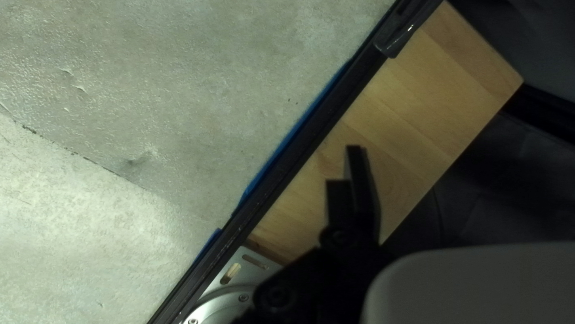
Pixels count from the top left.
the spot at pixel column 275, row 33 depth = 34.2 centimetres
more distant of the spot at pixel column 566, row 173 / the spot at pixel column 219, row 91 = the spot at pixel column 566, row 173
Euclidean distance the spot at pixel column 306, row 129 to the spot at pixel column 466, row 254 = 29.2 centimetres
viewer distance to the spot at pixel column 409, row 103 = 38.8 centimetres
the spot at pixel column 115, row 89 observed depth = 34.2 centimetres
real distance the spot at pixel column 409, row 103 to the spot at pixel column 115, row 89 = 25.5 centimetres
